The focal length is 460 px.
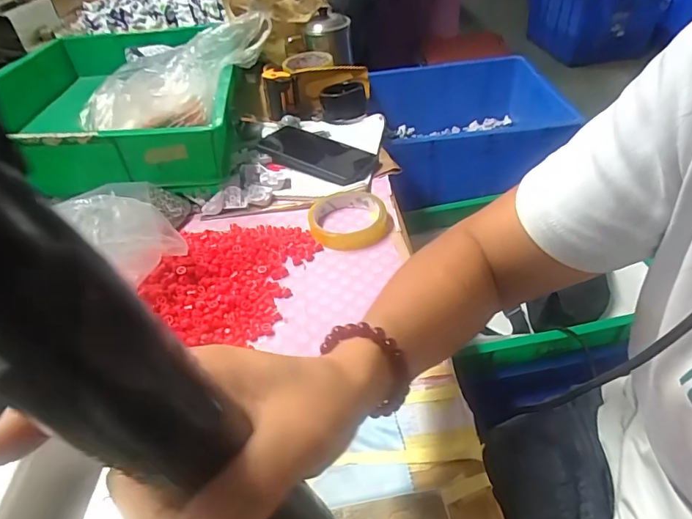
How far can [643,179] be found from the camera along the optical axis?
0.237m

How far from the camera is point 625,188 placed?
0.804ft

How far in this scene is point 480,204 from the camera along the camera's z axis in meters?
0.980

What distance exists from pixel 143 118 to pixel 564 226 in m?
0.617

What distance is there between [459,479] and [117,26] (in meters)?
1.422

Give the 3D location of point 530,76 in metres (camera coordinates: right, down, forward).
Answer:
(0.578, -0.572, 1.468)

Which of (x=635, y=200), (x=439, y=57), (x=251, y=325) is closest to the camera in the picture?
(x=635, y=200)

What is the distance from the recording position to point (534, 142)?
1062mm

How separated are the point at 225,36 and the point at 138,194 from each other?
35.5 cm

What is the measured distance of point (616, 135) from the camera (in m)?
0.243

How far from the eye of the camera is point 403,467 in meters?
0.325

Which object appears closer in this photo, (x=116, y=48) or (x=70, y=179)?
(x=70, y=179)

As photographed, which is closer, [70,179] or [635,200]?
[635,200]

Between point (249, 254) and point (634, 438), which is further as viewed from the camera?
point (249, 254)

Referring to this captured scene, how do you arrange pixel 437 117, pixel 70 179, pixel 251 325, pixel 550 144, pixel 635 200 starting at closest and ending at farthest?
pixel 635 200, pixel 251 325, pixel 70 179, pixel 550 144, pixel 437 117

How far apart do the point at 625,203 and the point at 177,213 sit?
49.5 centimetres

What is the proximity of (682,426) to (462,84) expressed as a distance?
133.6cm

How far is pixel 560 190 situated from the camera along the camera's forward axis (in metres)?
0.271

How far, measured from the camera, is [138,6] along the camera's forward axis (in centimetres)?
130.7

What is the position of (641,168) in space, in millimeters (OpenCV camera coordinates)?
(150, -46, 236)

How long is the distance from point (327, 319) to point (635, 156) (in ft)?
0.943

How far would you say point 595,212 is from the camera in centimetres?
26.0

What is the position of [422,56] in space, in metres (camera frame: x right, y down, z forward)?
(0.344, -0.915, 2.112)
